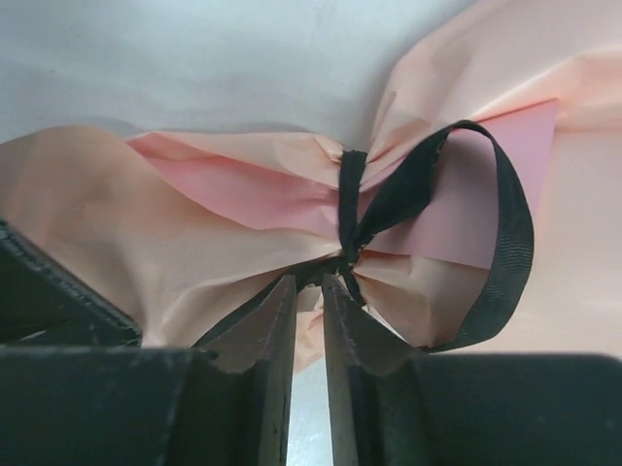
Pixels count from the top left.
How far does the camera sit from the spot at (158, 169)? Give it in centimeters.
About 18.0 cm.

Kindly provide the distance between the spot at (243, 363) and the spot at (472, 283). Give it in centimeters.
About 10.0 cm.

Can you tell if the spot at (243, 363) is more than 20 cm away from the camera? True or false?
False.

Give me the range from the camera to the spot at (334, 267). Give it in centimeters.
About 17.6 cm.

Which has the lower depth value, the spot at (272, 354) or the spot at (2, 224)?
The spot at (272, 354).

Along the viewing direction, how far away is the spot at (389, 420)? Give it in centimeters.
About 4.4 cm.

